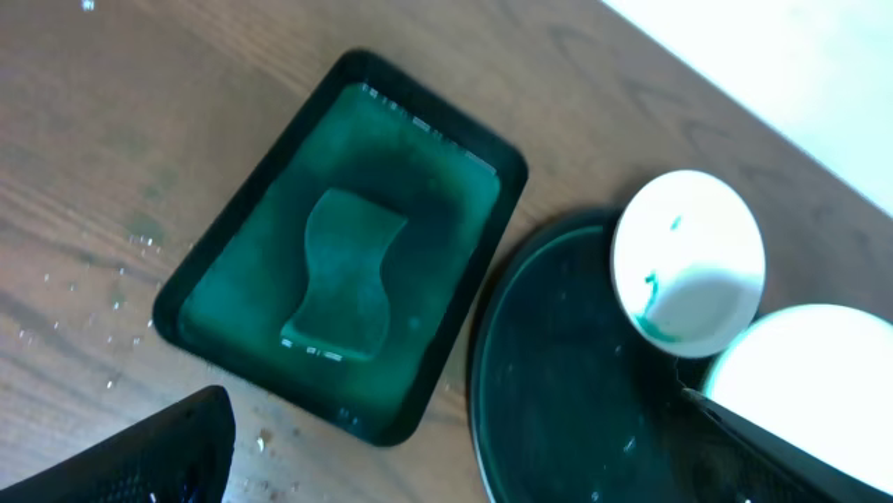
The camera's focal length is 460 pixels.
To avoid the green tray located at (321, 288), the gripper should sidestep right.
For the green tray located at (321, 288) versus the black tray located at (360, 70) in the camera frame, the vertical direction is down.
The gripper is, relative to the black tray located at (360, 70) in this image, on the right.
